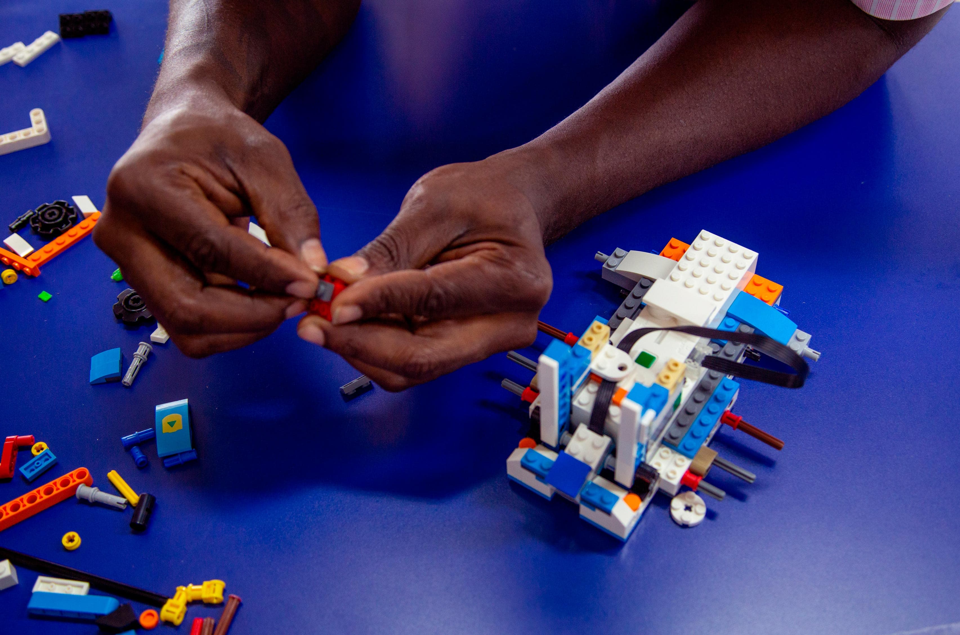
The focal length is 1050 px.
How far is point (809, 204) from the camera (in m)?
0.645
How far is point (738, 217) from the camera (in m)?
0.639
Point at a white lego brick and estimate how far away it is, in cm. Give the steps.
Position in the image: (713, 271)
Edge pixels: (647, 292), (756, 261)
Apparent size = √((756 − 647)² + (292 − 261)²) = 113 px
True size ≈ 6.1 cm
Distance from the camera = focal length × true size ÷ apparent size = 1050 × 6.1 ÷ 113 = 56.7 cm
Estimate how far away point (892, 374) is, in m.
0.566
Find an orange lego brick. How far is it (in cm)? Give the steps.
Position in the image: (63, 241)
Edge pixels: (31, 263), (99, 216)
Apparent size = √((99 − 31)² + (263 − 216)²) = 83 px
True size ≈ 5.2 cm
Distance from the camera = focal length × true size ÷ apparent size = 1050 × 5.2 ÷ 83 = 65.8 cm
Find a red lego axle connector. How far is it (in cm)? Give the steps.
Position in the image: (751, 430)
Edge pixels: (722, 414), (782, 447)
Apparent size = √((782 − 722)² + (447 − 414)²) = 68 px
True size ≈ 3.5 cm
Distance from the camera = focal length × true size ÷ apparent size = 1050 × 3.5 ÷ 68 = 54.0 cm
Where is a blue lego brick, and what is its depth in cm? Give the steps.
Position in the image: (71, 605)
Edge pixels: (27, 604), (119, 605)
Apparent size = √((119 − 27)² + (605 − 604)²) = 92 px
True size ≈ 4.4 cm
Distance from the camera = focal length × true size ÷ apparent size = 1050 × 4.4 ÷ 92 = 50.2 cm
